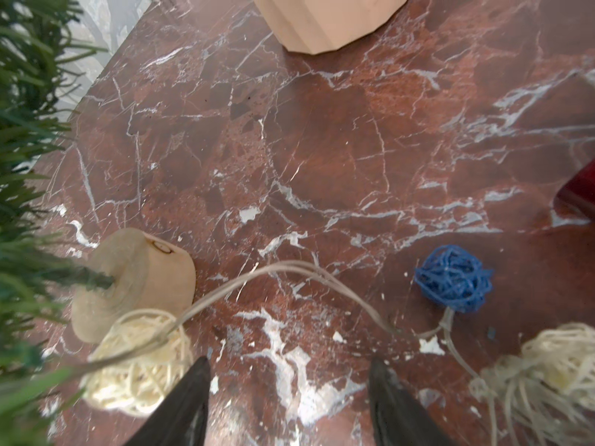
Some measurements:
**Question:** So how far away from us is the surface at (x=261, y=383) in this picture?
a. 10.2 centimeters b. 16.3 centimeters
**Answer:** b. 16.3 centimeters

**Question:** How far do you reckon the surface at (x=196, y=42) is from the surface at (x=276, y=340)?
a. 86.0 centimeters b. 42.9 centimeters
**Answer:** b. 42.9 centimeters

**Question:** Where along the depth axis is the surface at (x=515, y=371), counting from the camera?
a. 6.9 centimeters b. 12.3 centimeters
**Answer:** b. 12.3 centimeters

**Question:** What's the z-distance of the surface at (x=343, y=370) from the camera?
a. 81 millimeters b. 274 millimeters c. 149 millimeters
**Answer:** c. 149 millimeters

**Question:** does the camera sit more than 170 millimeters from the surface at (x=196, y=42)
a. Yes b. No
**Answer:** a. Yes

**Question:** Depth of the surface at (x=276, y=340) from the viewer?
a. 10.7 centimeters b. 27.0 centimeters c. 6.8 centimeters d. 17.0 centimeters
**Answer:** d. 17.0 centimeters

